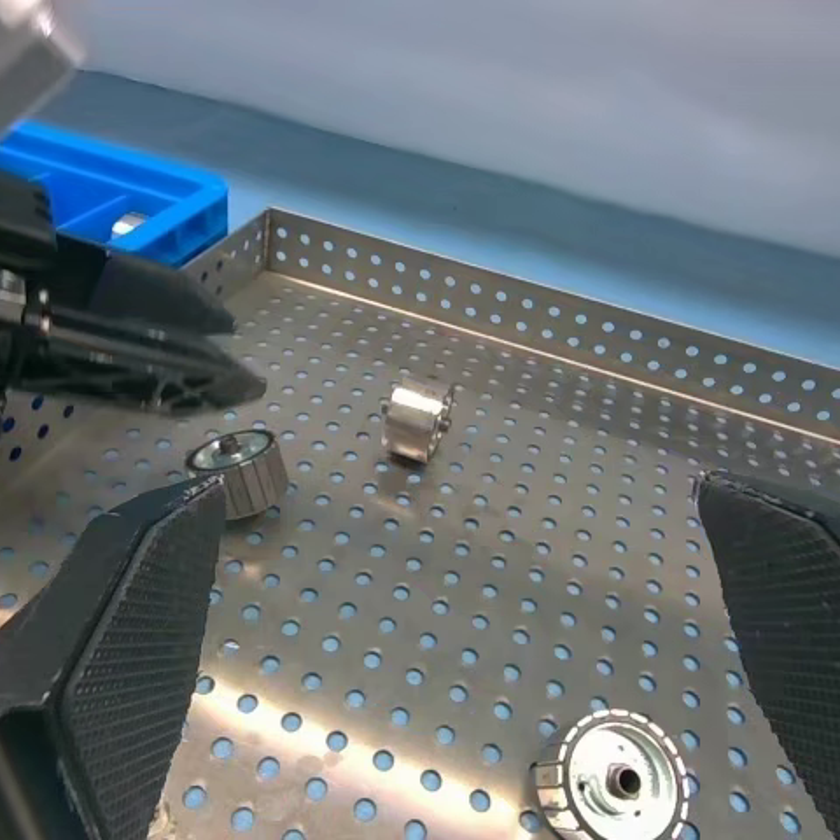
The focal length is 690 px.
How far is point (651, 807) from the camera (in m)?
0.195
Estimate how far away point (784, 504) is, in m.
0.082
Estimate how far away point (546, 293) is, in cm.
38.6
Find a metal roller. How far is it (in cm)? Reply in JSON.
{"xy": [245, 459], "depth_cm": 26.1}
